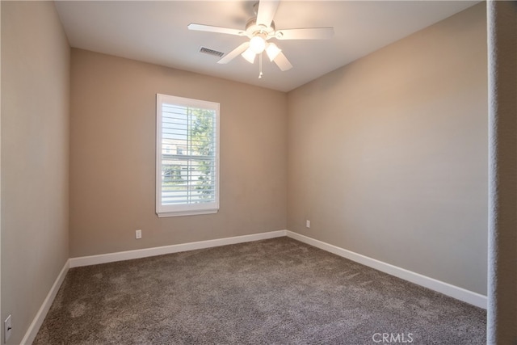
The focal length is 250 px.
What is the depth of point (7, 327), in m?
1.381
